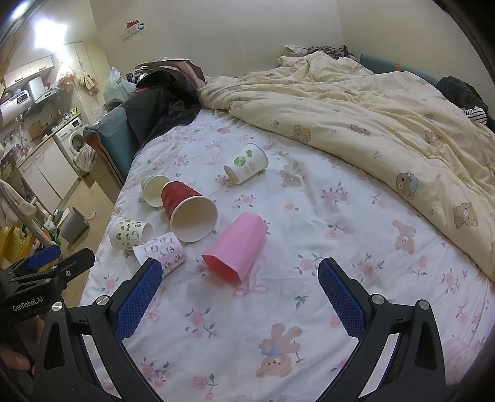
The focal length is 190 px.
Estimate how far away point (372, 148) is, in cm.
30.9
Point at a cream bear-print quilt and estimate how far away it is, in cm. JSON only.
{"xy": [390, 124], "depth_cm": 36.8}
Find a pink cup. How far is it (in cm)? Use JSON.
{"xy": [231, 256], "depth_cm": 24.0}
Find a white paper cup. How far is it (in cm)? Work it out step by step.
Pixel: (251, 159)
Opposite edges: (227, 175), (263, 151)
Span in the image = √((263 - 227)² + (175 - 151)²) = 43 px
Physical span ≈ 9.5 cm
Depth = focal length × physical span / span in the image = 190 × 9.5 / 43 = 42.0 cm
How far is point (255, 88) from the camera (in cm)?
66.9
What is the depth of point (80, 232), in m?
1.158
